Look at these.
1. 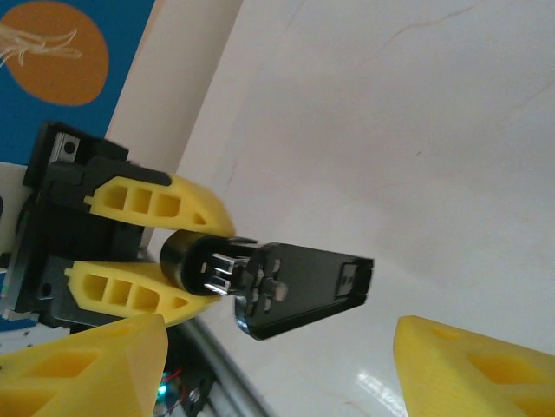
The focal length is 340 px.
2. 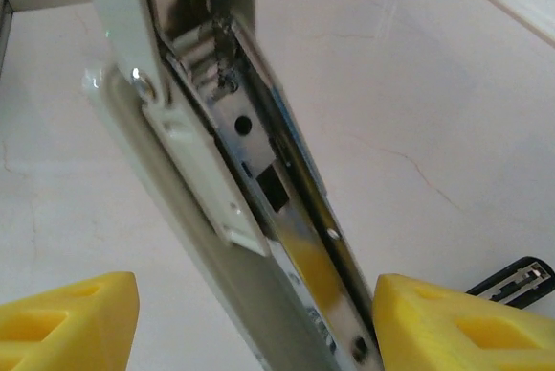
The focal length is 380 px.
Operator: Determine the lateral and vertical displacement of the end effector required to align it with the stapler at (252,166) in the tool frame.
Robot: Left by 0.001 metres, up by 0.038 metres.
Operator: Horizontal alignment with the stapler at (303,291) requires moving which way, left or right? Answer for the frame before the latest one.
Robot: Right.
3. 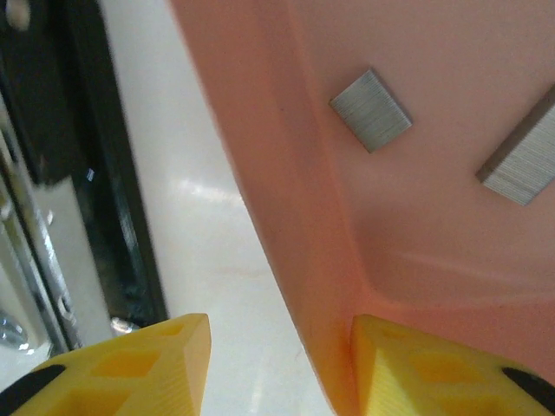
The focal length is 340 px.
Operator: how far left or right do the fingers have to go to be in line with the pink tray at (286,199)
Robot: Right by 0.001 metres.
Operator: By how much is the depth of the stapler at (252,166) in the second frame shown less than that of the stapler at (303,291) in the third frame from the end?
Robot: 0.087 metres.
